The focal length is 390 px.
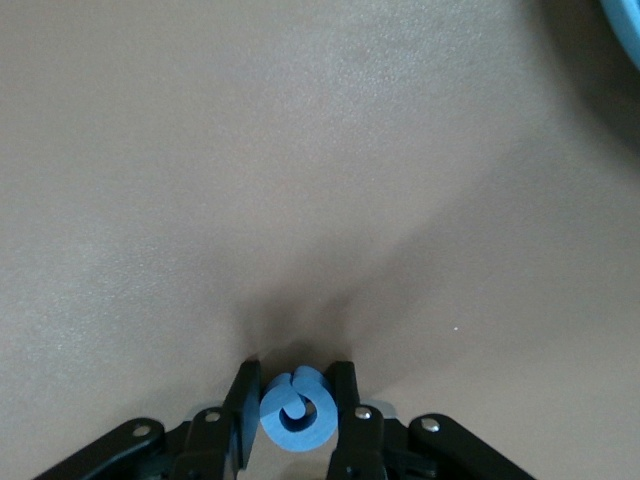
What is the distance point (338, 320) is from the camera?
15.5cm

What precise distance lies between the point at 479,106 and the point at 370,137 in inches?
1.64

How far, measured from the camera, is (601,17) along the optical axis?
136 mm

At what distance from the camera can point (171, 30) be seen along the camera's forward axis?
5.40 inches

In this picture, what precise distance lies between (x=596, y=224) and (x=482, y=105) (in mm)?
65

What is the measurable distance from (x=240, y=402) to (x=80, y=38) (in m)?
0.140

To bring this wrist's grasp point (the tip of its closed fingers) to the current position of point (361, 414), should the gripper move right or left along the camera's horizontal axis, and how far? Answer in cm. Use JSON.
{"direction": "right", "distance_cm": 2.2}

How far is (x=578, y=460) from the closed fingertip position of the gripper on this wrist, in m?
0.127

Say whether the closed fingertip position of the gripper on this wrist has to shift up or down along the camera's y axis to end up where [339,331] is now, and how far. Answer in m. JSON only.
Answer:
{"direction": "up", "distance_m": 0.024}

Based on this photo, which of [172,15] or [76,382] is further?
[76,382]

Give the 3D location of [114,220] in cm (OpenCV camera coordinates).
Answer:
(-8.0, -0.8, 14.8)

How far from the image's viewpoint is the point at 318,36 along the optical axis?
0.138m

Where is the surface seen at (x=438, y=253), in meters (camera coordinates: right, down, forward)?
(0.045, 0.005, 0.151)

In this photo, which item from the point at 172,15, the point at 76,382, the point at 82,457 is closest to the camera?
the point at 82,457

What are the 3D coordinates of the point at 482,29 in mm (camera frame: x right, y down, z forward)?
(58, -76, 138)

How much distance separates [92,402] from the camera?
160 mm

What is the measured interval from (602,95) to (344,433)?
5.82 inches

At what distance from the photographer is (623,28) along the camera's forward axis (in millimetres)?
116

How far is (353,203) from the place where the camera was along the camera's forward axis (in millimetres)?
148

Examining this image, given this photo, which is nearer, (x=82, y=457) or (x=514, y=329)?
(x=82, y=457)

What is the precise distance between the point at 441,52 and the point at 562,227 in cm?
8.1

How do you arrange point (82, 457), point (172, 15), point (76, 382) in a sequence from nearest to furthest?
1. point (82, 457)
2. point (172, 15)
3. point (76, 382)

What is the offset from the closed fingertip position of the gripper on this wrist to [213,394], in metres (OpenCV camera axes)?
(-0.034, 0.004, -0.004)

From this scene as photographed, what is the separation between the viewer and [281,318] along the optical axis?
155 millimetres

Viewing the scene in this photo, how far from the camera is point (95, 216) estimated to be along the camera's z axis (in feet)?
0.484

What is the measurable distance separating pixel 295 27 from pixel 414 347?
0.130m
